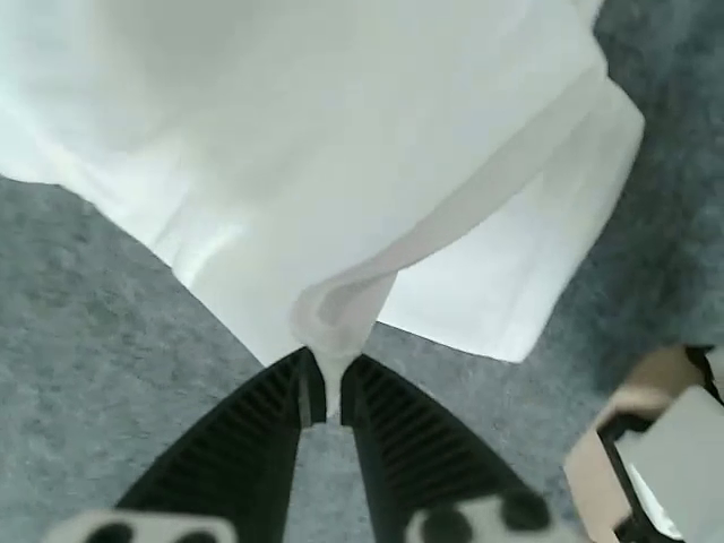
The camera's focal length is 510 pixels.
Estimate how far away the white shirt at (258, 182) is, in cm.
19.1
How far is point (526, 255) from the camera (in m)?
0.202
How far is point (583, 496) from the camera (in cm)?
24.3
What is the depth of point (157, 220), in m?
0.185
